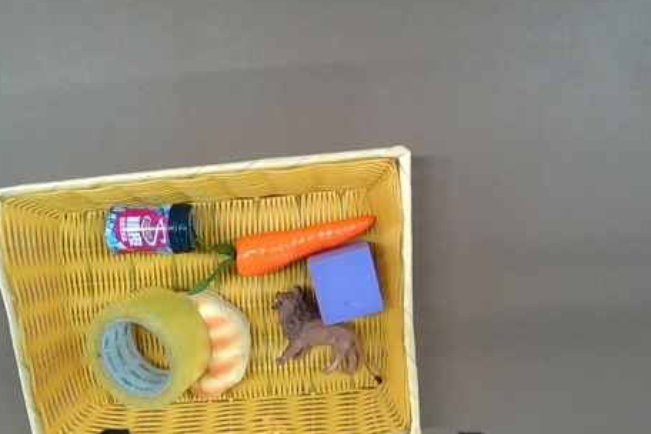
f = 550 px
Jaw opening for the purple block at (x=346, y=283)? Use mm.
It measures about 60 mm.

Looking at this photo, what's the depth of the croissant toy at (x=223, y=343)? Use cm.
54.9 cm, roughly.

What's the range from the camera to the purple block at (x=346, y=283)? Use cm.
Approximately 51.5 cm.

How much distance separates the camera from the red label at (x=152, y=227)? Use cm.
Around 51.6 cm.

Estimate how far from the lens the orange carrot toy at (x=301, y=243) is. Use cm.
Depth: 53.7 cm.

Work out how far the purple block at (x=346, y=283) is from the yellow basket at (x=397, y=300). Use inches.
They're about 2.0 in apart.

